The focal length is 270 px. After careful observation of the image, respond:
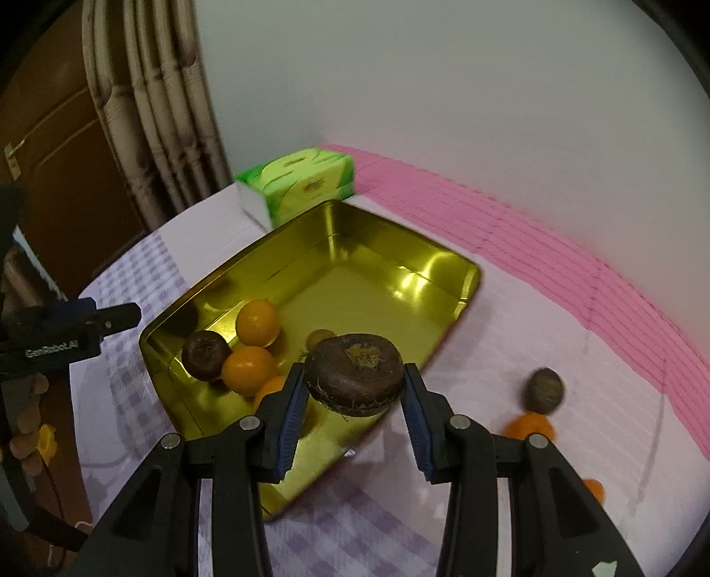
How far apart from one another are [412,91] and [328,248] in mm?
297

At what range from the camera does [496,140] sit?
0.292 metres

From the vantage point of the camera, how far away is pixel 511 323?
0.220 m

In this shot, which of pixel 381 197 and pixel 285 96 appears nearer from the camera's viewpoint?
pixel 381 197

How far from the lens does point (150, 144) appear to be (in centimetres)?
67.0

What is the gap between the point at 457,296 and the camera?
23.6 cm

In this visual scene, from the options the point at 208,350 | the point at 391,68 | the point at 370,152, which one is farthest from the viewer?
the point at 370,152

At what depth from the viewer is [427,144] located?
37.7 cm

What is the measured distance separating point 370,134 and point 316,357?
47.5cm

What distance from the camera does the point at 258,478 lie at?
0.064m

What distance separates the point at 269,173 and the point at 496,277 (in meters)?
0.285

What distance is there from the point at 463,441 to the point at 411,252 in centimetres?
20.0

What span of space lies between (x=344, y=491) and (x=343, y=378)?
0.107 m

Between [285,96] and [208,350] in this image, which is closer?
[208,350]

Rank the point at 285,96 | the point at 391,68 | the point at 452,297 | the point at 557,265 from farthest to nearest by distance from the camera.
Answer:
1. the point at 285,96
2. the point at 391,68
3. the point at 557,265
4. the point at 452,297

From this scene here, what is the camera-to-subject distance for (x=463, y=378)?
19.3 cm

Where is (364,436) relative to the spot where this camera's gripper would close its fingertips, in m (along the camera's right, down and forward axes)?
(0.005, 0.034, 0.002)

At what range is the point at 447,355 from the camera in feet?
0.680

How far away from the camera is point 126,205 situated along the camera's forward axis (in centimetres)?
75.8

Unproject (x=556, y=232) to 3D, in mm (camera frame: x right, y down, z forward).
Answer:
(287, -97, 299)

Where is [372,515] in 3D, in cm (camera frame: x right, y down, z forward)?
(1.2, 13.4, 13.2)

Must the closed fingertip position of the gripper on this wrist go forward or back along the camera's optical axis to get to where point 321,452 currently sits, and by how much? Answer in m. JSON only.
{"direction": "forward", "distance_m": 0.035}

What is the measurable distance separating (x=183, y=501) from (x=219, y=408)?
15.4 cm

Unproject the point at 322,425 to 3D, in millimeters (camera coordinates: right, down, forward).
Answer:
(-21, 87, 177)

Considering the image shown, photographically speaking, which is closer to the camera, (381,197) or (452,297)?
(452,297)

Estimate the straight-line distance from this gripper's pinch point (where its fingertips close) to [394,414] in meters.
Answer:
0.072

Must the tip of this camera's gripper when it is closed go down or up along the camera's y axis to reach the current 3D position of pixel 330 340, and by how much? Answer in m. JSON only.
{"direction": "up", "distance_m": 0.020}
